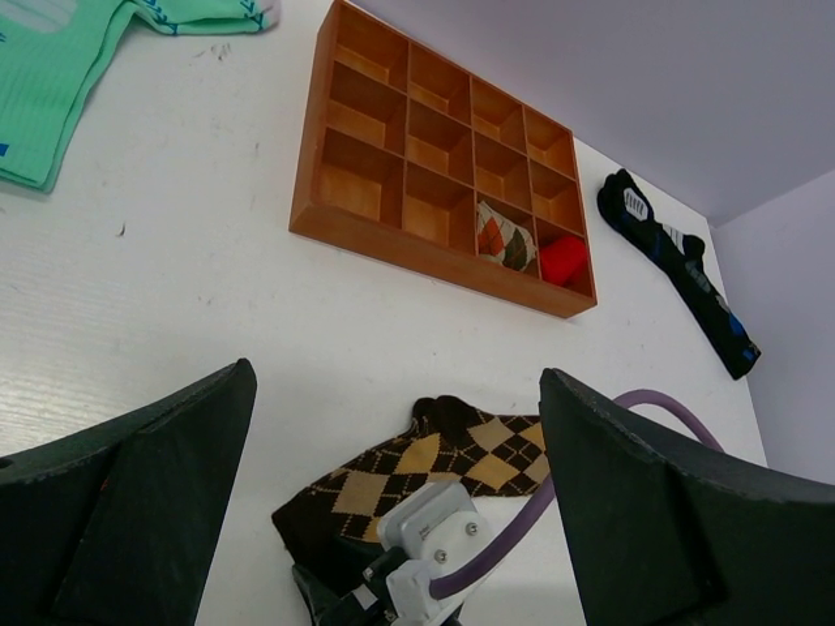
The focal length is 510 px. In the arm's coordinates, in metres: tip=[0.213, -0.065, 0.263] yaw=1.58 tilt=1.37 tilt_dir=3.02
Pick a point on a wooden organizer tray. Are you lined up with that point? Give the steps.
Wooden organizer tray: at (386, 185)
Going straight down, the gripper lands at: (198, 477)
Offset right in the picture ≈ 0.120 m
Offset up in the picture ≈ 0.288 m
Picture right, in the arm's axes = (cos(yaw), sin(yaw)) = (cos(1.58), sin(1.58)) = (-0.009, 1.000)
Picture up, in the arm's axes = (-sin(yaw), cos(yaw)) = (-1.000, -0.009)
Move = offset right × picture right + offset up × picture up = 0.120 × (-0.009, 1.000) + 0.288 × (-1.000, -0.009) = (-0.289, 0.117) m
New position = tip + move = (0.213, -0.065) + (-0.289, 0.117) = (-0.076, 0.052) m
Distance to move = √((-0.289)² + 0.117²) = 0.312 m
Lined up (within 0.02 m)? 0.312 ≥ 0.02, so no
